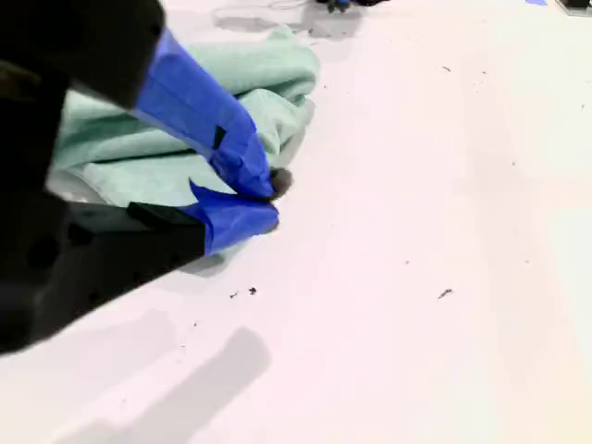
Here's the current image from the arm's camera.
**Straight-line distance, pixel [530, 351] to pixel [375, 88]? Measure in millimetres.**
approximately 254 mm

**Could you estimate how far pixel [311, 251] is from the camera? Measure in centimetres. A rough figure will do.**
approximately 18 cm

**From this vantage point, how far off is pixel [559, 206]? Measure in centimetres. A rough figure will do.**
approximately 22 cm

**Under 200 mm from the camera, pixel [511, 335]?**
yes

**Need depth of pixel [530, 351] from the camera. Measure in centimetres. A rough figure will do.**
approximately 15 cm

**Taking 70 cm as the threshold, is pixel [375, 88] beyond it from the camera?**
no

